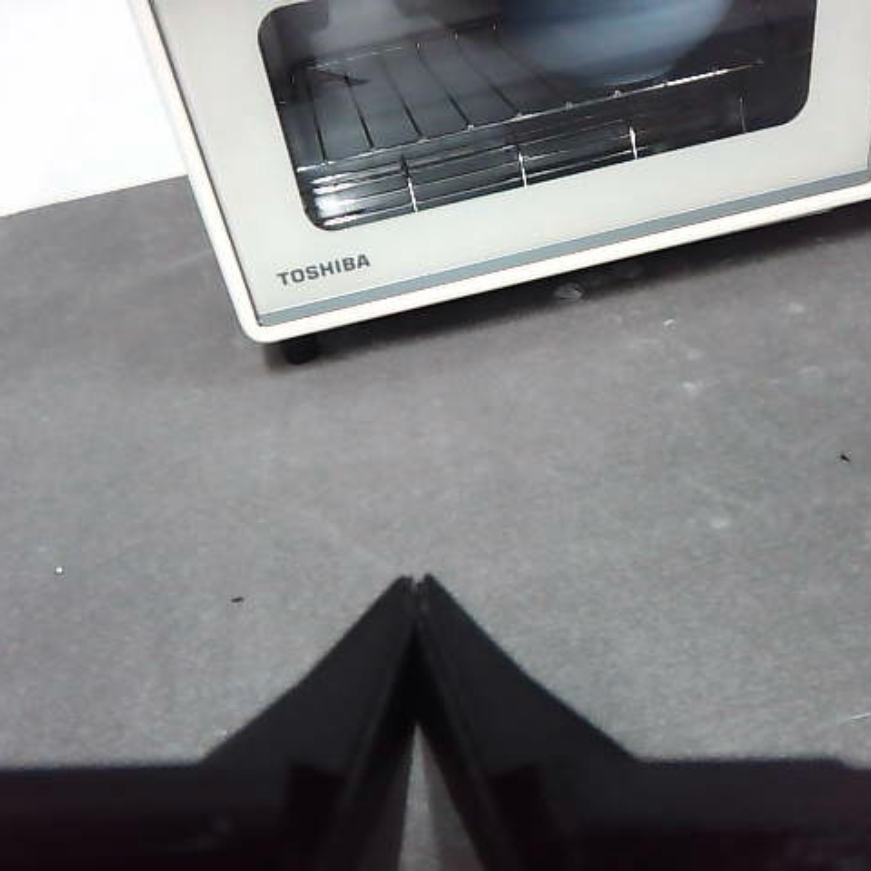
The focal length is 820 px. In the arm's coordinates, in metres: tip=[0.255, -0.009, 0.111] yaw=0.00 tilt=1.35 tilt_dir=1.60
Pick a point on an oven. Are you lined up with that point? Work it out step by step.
Oven: pixel (548, 162)
Where the gripper would land if it went straight down: below the picture
Gap right in the picture ≈ 0.058 m
Gap up in the picture ≈ 0.264 m
Picture right, in the arm's axes = (cos(yaw), sin(yaw)) = (cos(0.00), sin(0.00)) = (1.000, 0.000)
Picture up, in the arm's axes = (-sin(yaw), cos(yaw)) = (0.000, 1.000)
Move = gap right × picture right + gap up × picture up = 0.058 × (1.000, 0.000) + 0.264 × (0.000, 1.000) = (0.058, 0.264) m
Goal = tip + move = (0.255, -0.009) + (0.058, 0.264) = (0.313, 0.255) m
Distance to move = √(0.058² + 0.264²) = 0.270 m
Lined up (within 0.02 m)? 0.270 ≥ 0.02, so no
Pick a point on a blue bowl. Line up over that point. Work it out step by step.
Blue bowl: pixel (612, 31)
Where the gripper would land if it went straight down: below the picture
Gap right in the picture ≈ 0.088 m
Gap up in the picture ≈ 0.268 m
Picture right, in the arm's axes = (cos(yaw), sin(yaw)) = (cos(0.00), sin(0.00)) = (1.000, 0.000)
Picture up, in the arm's axes = (-sin(yaw), cos(yaw)) = (0.000, 1.000)
Move = gap right × picture right + gap up × picture up = 0.088 × (1.000, 0.000) + 0.268 × (0.000, 1.000) = (0.088, 0.268) m
Goal = tip + move = (0.255, -0.009) + (0.088, 0.268) = (0.343, 0.259) m
Distance to move = √(0.088² + 0.268²) = 0.282 m
Lined up already (within 0.02 m)? 0.282 ≥ 0.02, so no
